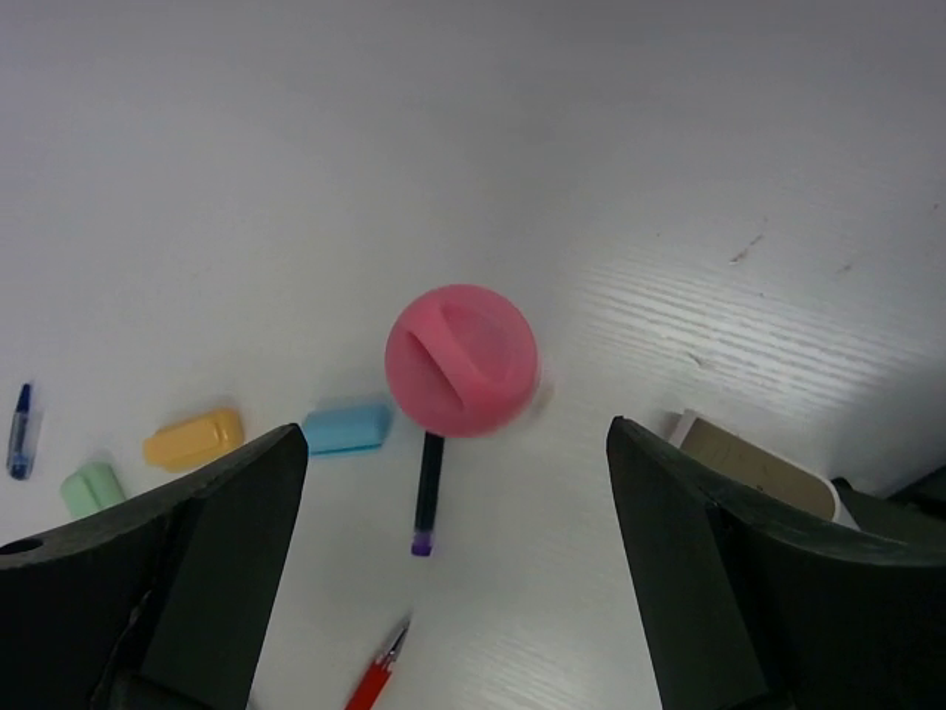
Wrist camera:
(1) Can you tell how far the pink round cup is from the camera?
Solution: ~144 mm.
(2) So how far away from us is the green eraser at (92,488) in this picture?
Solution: ~289 mm.
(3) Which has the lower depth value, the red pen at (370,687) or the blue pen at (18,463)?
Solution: The red pen.
